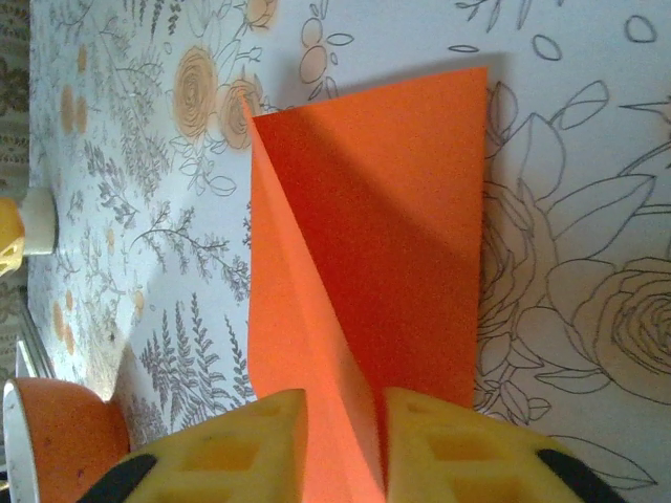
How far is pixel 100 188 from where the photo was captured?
283 millimetres

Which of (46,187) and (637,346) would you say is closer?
(637,346)

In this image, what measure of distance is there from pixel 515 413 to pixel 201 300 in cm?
14.4

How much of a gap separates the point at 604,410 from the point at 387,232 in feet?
0.198

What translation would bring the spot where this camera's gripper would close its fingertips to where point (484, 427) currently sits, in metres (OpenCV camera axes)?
(0.024, -0.005, -0.023)

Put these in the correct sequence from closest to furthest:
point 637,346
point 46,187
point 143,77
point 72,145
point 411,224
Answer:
1. point 637,346
2. point 411,224
3. point 143,77
4. point 72,145
5. point 46,187

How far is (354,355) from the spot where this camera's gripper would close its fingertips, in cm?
2.0

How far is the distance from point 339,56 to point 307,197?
0.142ft

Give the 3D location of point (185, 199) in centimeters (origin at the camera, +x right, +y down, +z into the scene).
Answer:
(-7.4, -2.5, 19.6)

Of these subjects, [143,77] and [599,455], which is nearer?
[599,455]

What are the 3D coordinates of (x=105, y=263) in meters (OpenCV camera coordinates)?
(-0.165, 0.009, 0.287)

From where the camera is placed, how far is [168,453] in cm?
6.4

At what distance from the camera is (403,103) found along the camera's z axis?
10.2 centimetres

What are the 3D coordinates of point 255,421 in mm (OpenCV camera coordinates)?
(-15, 31, 74)

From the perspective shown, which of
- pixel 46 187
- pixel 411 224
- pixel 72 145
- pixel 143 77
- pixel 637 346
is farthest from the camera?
pixel 46 187

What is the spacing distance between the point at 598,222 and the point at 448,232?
30 millimetres

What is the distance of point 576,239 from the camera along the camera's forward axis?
0.082m

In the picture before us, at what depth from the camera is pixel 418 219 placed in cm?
10.1

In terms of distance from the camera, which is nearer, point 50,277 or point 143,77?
point 143,77

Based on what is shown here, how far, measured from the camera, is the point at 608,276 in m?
0.078

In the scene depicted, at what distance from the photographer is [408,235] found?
103mm

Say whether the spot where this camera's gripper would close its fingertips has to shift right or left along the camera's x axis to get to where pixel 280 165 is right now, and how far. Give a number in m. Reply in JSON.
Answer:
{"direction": "left", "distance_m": 0.020}

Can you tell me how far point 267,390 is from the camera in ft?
0.512

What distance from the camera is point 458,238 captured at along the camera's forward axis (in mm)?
95

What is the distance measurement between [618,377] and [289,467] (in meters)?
0.064

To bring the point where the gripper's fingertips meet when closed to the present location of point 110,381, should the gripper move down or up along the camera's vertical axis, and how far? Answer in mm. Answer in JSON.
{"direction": "down", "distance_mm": 60}
